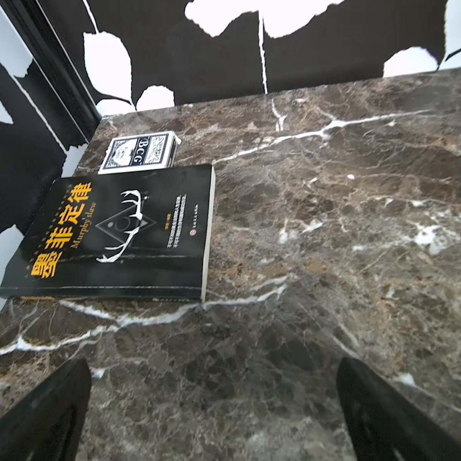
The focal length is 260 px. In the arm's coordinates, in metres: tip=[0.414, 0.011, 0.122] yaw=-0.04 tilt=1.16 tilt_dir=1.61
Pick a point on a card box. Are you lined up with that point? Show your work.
Card box: pixel (138, 154)
Where the gripper would land if it went straight down: (240, 405)
Offset right in the picture ≈ -0.108 m
Offset up in the picture ≈ 0.252 m
Picture right, in the arm's axes = (cos(yaw), sin(yaw)) = (cos(-0.04), sin(-0.04)) = (0.999, -0.040)
Picture up, in the arm's axes = (-sin(yaw), cos(yaw)) = (0.040, 0.999)
Move = offset right * picture right + offset up * picture up = -0.108 * (0.999, -0.040) + 0.252 * (0.040, 0.999) = (-0.098, 0.256) m
New position = tip + move = (0.414, 0.011) + (-0.098, 0.256) = (0.316, 0.267) m
Length of the move = sqrt((-0.098)^2 + 0.256^2) = 0.274 m
Lined up (within 0.02 m)? 0.274 >= 0.02, so no
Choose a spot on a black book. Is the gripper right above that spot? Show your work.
Black book: pixel (120, 231)
Where the gripper would land if it went straight down: (240, 405)
Offset right in the picture ≈ -0.111 m
Offset up in the picture ≈ 0.141 m
Picture right, in the arm's axes = (cos(yaw), sin(yaw)) = (cos(-0.04), sin(-0.04)) = (0.999, -0.040)
Picture up, in the arm's axes = (-sin(yaw), cos(yaw)) = (0.040, 0.999)
Move = offset right * picture right + offset up * picture up = -0.111 * (0.999, -0.040) + 0.141 * (0.040, 0.999) = (-0.105, 0.145) m
New position = tip + move = (0.414, 0.011) + (-0.105, 0.145) = (0.309, 0.156) m
Length of the move = sqrt((-0.105)^2 + 0.145^2) = 0.179 m
Lined up (within 0.02 m)? 0.179 >= 0.02, so no
